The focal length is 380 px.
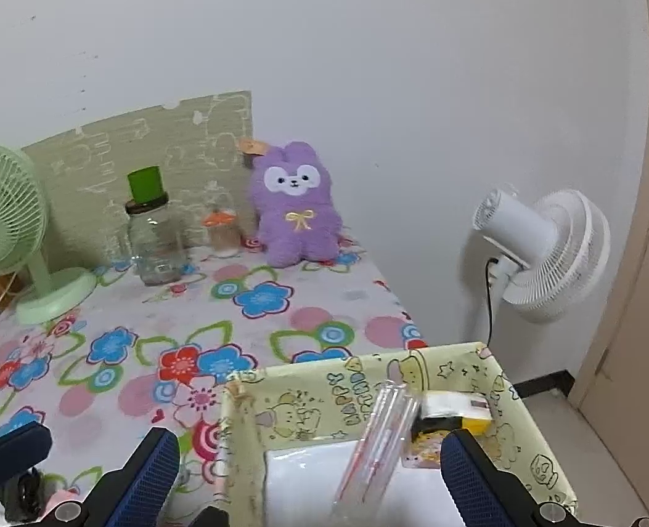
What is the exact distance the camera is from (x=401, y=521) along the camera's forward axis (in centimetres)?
22.5

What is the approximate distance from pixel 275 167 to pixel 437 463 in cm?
51.4

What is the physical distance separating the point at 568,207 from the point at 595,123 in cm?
37.2

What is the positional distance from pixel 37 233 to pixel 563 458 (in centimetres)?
149.2

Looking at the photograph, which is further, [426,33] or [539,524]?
[426,33]

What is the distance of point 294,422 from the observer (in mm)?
268

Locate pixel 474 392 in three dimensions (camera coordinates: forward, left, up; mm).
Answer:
(242, -107, -87)

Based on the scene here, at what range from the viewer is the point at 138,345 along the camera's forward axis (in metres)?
0.441

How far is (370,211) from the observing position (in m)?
0.764

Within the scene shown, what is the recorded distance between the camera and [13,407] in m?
0.335

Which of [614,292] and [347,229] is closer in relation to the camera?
[347,229]

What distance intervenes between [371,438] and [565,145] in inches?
35.12

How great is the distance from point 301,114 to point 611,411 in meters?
1.293

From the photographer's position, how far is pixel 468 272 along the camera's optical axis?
34.78 inches

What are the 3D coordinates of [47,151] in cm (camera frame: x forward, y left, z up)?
(56.0, 51.3, 24.1)

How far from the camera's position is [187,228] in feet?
2.291

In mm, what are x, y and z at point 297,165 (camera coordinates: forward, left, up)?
(631, 43, 168)

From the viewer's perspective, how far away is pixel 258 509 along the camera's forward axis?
0.215 m

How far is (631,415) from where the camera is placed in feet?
2.818

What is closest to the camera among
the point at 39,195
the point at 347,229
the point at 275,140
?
the point at 39,195

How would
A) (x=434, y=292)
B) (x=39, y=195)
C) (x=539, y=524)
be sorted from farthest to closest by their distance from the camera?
(x=434, y=292) → (x=39, y=195) → (x=539, y=524)

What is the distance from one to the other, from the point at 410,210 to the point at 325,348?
453 mm

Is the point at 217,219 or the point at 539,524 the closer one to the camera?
the point at 539,524
